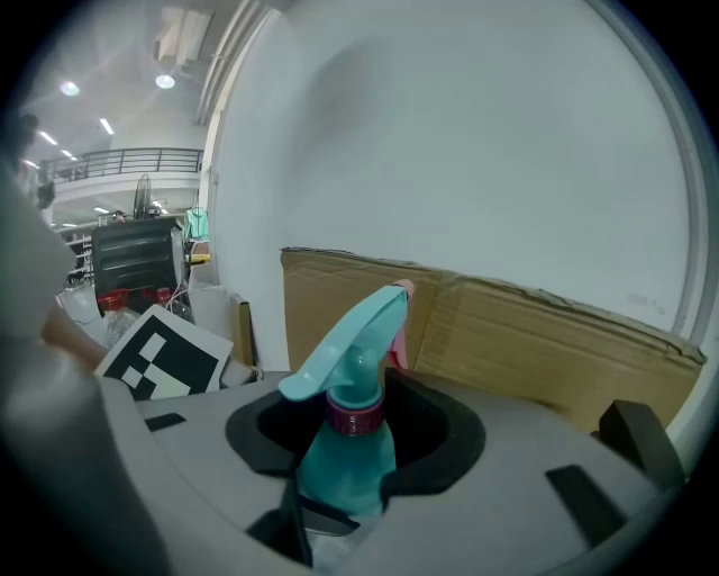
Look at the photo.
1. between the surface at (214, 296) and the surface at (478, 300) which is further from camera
The surface at (214, 296)
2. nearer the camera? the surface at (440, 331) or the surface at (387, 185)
The surface at (440, 331)
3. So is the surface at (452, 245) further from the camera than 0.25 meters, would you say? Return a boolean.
False
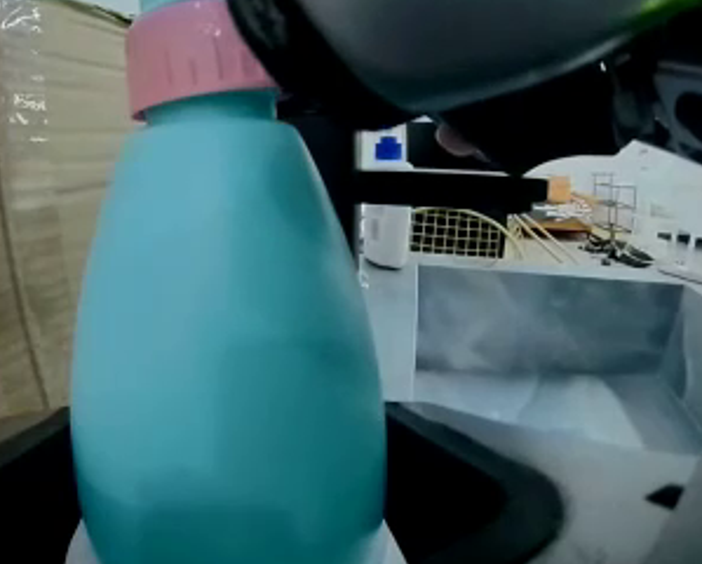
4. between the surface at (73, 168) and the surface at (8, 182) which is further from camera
The surface at (73, 168)
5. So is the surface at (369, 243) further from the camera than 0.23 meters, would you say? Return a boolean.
True
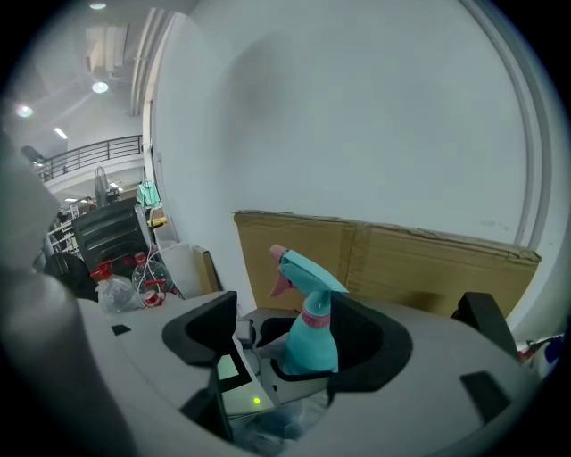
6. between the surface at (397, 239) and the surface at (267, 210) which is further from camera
The surface at (267, 210)
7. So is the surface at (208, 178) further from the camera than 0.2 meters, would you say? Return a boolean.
True
